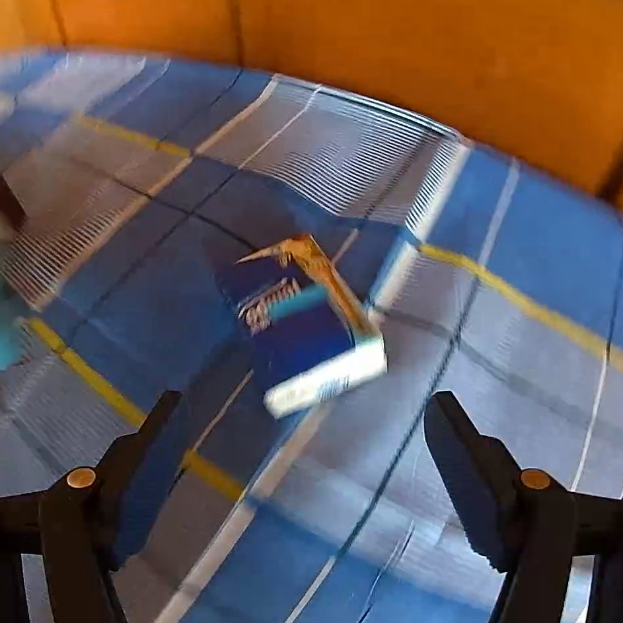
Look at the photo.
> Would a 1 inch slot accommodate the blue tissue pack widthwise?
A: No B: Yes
A
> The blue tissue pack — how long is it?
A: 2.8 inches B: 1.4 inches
A
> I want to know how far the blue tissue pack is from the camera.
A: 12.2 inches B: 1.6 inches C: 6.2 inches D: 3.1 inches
C
